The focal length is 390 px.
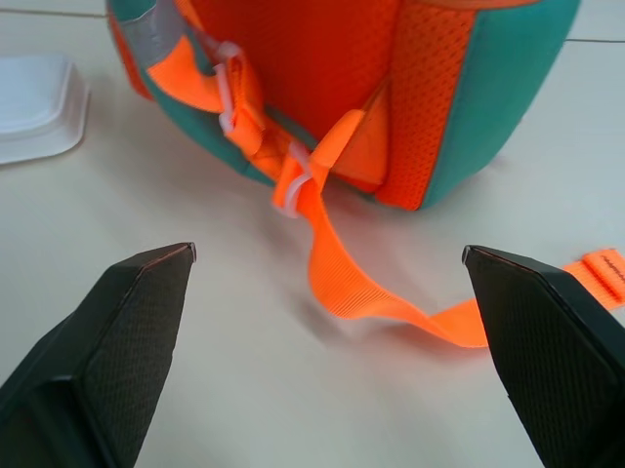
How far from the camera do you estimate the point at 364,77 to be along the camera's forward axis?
141mm

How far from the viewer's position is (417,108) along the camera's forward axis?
142 mm

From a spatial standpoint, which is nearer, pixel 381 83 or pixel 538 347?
pixel 538 347

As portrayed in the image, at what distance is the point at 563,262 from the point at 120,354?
0.618 feet

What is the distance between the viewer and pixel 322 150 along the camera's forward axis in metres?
0.148

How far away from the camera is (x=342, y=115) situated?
158 millimetres

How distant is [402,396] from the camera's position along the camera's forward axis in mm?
141

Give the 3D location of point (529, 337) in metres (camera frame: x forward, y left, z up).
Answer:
(0.072, -0.042, -0.020)

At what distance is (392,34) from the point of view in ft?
0.413

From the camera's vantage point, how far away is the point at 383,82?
0.140 m

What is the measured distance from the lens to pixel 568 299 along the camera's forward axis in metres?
0.066

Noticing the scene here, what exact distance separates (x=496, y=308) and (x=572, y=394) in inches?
1.00

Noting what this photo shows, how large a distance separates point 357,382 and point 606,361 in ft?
0.336

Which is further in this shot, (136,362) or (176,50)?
(176,50)

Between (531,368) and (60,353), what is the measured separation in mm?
81

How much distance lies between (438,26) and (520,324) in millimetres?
93

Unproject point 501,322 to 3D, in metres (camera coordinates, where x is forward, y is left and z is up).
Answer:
(0.083, -0.042, -0.019)

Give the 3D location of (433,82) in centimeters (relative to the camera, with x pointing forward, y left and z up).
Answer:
(13.2, -4.3, 5.2)

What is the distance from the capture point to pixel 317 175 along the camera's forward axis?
0.500ft
